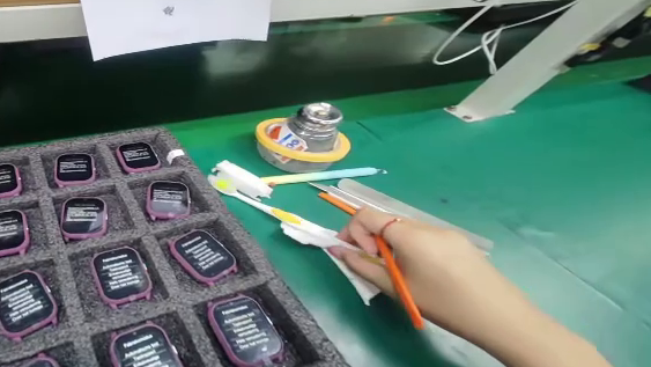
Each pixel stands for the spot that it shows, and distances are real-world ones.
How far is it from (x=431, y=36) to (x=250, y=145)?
41.32 inches

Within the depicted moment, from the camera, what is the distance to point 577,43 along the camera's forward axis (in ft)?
1.926

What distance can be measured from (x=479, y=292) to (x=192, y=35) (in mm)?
289

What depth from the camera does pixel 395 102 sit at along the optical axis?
68.4cm

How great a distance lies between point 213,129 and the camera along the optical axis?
501 millimetres

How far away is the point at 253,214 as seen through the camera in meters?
0.386

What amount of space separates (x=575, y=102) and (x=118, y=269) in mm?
770

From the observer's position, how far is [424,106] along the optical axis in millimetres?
685

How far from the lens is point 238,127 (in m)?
0.521

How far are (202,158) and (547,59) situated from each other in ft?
1.483

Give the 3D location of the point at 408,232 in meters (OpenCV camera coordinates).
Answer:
(0.050, 0.043, 0.342)

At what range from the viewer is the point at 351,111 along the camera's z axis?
0.614m

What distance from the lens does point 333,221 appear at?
434mm

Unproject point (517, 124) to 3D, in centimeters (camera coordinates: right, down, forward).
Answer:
(23.8, -11.7, 68.8)

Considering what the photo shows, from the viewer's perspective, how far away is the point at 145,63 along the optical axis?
0.626 m

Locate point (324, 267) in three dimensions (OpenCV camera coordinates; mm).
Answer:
(-5, 94, 385)
